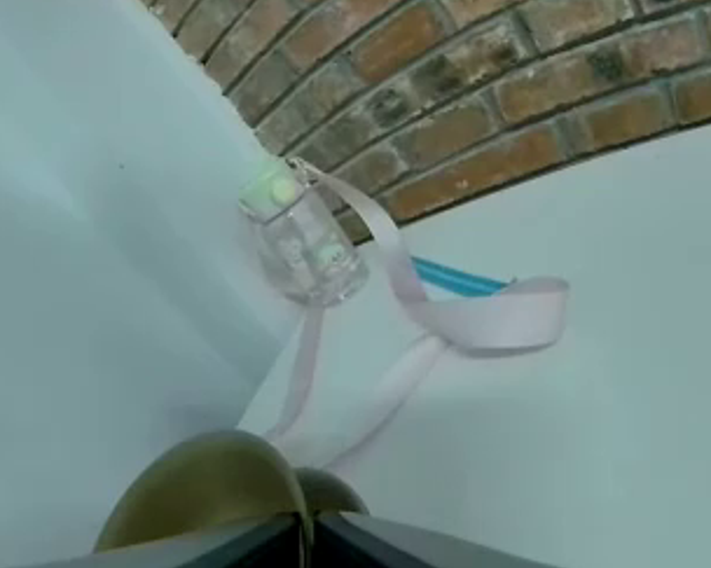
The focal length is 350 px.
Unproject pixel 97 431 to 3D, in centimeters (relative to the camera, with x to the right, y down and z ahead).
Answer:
(-35.9, 19.7, 38.6)

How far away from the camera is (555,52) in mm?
323

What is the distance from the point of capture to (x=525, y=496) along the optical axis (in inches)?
5.95

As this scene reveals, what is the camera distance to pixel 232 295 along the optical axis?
433mm

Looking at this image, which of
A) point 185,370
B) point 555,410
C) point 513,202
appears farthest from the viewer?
point 185,370

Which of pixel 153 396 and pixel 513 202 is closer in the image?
pixel 513 202

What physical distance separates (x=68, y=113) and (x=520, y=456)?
0.525 m

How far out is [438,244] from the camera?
41.4cm

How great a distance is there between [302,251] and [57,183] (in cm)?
37.5

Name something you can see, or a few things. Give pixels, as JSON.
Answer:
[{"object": "held bowl", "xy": [185, 510]}]

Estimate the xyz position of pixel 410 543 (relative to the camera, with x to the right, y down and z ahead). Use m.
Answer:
(0.015, 0.064, 0.074)

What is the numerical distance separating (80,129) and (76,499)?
1.576 ft

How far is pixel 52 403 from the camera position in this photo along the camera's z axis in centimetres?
35.4

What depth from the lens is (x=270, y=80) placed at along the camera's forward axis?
17.36 inches

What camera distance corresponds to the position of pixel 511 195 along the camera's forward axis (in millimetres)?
411

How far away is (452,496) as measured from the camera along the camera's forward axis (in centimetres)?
17.1

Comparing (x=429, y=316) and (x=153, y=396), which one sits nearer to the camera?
(x=429, y=316)

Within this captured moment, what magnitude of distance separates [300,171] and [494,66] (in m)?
0.239
